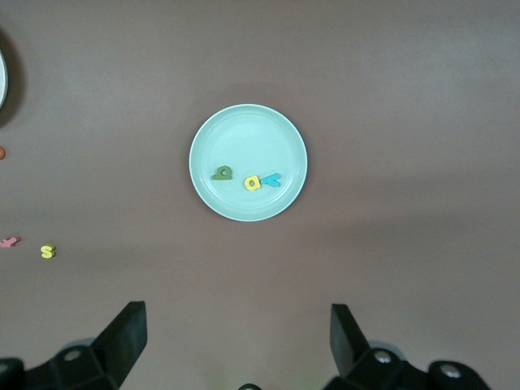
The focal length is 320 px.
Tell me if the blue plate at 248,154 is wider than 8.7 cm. yes
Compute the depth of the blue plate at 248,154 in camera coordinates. 546 mm
